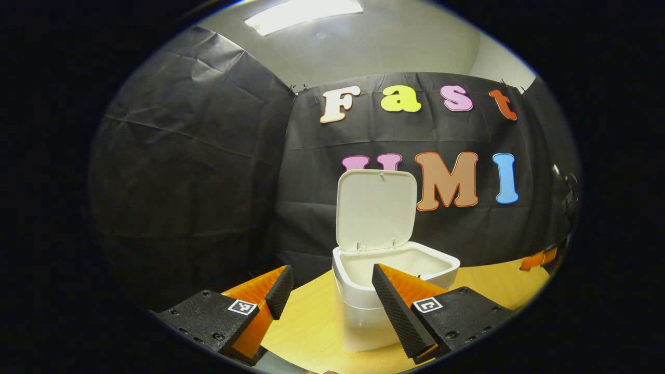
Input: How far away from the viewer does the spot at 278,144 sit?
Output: Roughly 0.914 m.
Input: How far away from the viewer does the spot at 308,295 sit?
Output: Roughly 0.476 m.
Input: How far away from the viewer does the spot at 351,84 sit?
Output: Roughly 0.865 m.
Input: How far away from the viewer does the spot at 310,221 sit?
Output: Roughly 0.911 m.
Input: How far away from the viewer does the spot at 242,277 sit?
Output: Roughly 0.595 m.
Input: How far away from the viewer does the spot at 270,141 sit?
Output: Roughly 0.827 m.
